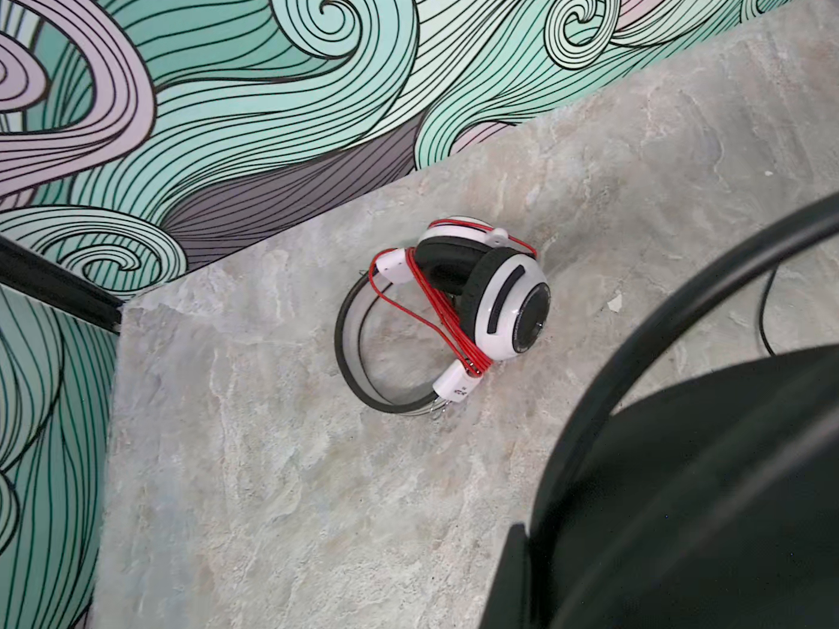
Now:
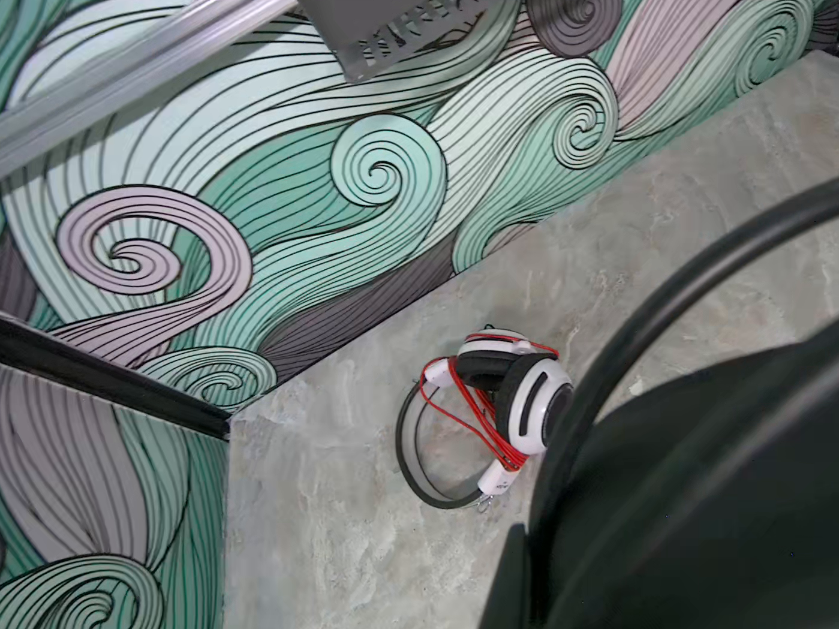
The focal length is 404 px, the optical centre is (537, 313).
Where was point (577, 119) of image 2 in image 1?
[574, 3]
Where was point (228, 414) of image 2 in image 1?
[120, 301]
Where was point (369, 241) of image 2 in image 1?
[315, 104]
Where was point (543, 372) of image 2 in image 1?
[519, 265]
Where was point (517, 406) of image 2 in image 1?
[486, 303]
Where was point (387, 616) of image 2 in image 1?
[313, 527]
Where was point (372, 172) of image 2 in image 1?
[324, 9]
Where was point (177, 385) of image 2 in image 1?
[47, 252]
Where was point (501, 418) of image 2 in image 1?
[465, 317]
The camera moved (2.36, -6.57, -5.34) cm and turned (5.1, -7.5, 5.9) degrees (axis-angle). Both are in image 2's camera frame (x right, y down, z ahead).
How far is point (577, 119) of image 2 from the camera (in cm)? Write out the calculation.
Match in image 1: (574, 3)
Lens distortion: small, but non-square pixels can throw off triangulation
Estimated depth ≈ 59.9 cm
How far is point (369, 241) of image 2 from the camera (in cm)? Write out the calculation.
Match in image 1: (315, 104)
Lens distortion: small, but non-square pixels can throw off triangulation
Estimated depth ≈ 58.7 cm
